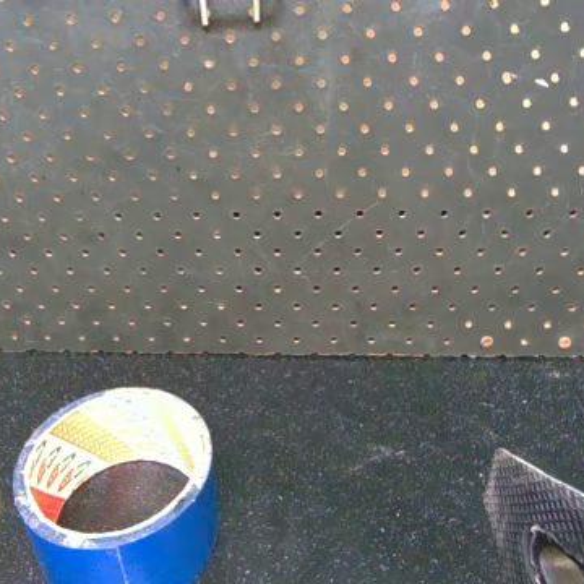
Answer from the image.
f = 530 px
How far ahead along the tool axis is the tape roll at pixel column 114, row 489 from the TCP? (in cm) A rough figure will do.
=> Around 13 cm to go.
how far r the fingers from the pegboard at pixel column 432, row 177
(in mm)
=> Looks like 265 mm.
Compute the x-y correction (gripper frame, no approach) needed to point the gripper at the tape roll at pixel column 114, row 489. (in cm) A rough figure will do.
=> The gripper should go 7 cm left and 15 cm down.
